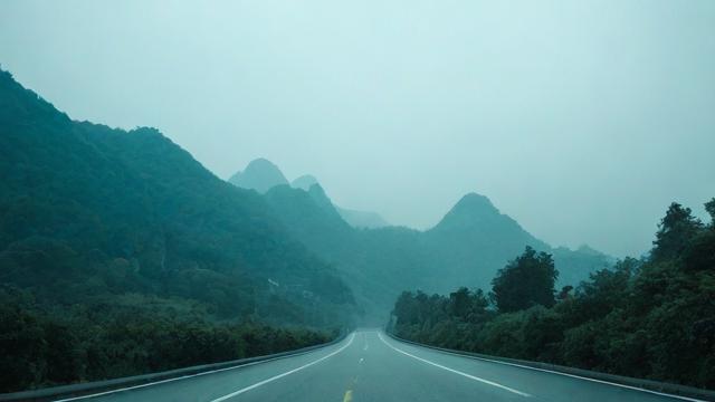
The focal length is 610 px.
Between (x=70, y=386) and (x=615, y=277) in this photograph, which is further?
(x=615, y=277)

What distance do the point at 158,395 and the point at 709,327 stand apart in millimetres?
13731

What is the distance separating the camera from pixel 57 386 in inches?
645

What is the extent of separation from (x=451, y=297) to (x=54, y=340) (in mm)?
64817

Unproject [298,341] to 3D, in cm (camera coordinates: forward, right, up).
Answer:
(5459, -524, -1252)

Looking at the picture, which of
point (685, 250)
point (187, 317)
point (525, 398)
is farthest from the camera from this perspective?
point (187, 317)

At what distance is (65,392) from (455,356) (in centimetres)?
2737

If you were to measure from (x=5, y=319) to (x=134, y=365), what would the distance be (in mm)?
7589

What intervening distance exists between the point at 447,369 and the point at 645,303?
7813 mm

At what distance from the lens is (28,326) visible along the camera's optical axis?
17859 millimetres

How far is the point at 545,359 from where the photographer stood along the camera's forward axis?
28266mm

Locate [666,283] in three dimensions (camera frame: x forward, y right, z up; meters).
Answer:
(22.41, 11.32, -3.01)

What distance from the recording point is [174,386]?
1747cm

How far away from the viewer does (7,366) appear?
16.2m

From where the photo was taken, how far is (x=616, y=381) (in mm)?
17688

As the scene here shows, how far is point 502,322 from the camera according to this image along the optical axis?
38969 millimetres

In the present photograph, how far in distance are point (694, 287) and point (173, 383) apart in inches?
662

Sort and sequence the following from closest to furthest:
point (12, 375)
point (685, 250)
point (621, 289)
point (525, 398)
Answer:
1. point (525, 398)
2. point (12, 375)
3. point (685, 250)
4. point (621, 289)

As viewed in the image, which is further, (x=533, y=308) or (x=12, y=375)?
(x=533, y=308)

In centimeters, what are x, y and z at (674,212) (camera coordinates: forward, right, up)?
(5972, 3095, -115)

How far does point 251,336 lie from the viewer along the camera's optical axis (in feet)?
129

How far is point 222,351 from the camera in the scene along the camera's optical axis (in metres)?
31.0

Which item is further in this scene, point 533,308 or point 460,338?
point 460,338
